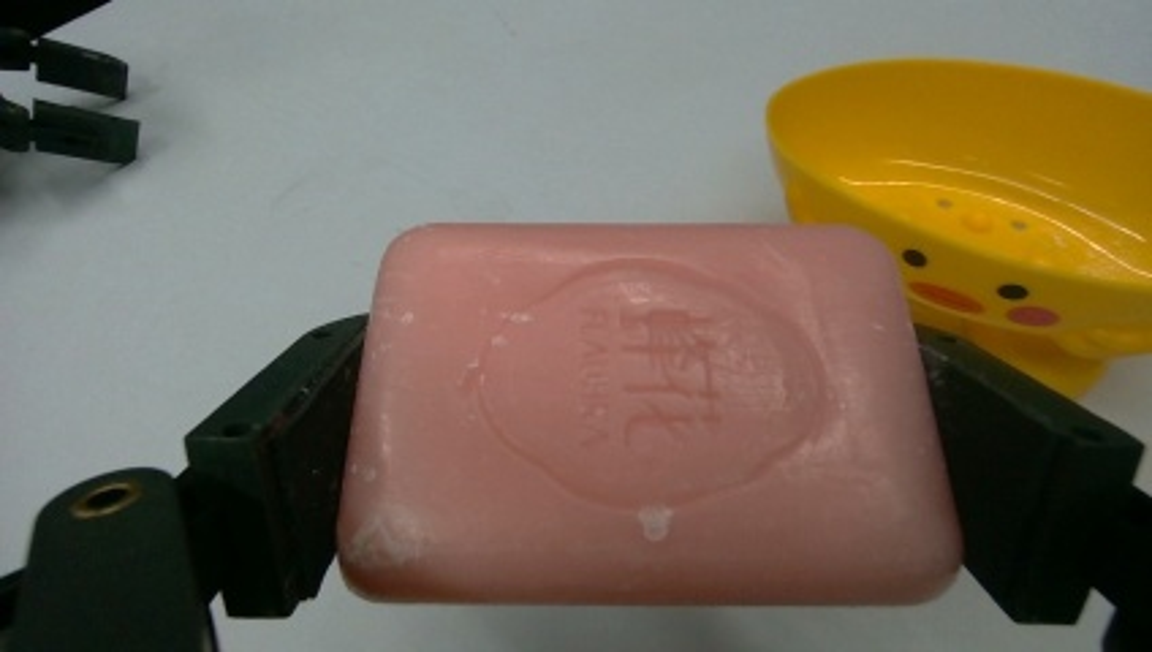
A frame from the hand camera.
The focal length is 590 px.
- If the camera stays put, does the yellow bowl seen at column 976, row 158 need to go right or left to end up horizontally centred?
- Left.
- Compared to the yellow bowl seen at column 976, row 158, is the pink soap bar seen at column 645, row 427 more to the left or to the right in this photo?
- Left.
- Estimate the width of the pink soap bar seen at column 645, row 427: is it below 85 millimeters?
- Yes.
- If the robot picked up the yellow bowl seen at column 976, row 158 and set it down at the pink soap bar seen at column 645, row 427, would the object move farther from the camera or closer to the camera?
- Closer.
